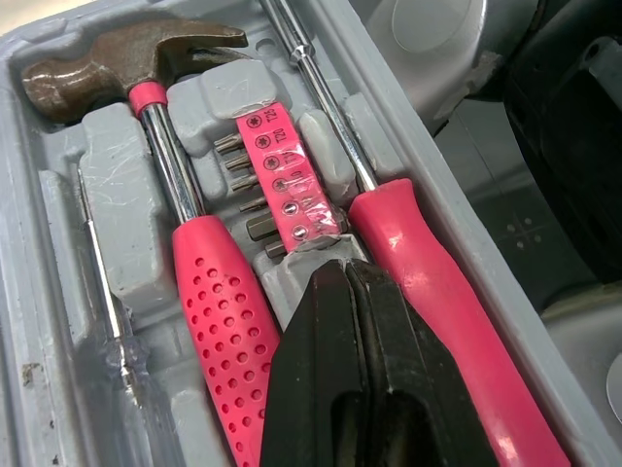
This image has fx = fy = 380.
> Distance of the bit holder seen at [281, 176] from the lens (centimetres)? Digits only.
10.9
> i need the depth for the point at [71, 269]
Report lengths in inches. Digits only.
4.0
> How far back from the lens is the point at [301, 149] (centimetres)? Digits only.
11.1
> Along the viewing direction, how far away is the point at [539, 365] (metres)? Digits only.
0.090
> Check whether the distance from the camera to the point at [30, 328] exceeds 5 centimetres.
Yes.
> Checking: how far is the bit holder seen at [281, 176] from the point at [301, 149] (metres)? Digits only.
0.010
